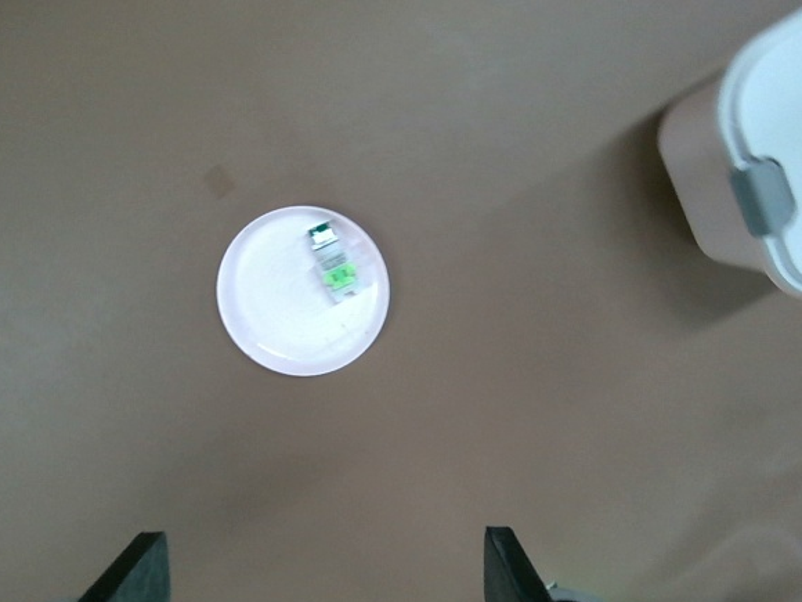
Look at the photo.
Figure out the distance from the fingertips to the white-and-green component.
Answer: 424 millimetres
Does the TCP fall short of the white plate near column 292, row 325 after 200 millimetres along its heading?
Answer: yes
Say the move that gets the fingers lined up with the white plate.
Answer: left by 71 millimetres, up by 37 millimetres
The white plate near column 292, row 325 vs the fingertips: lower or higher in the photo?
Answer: higher
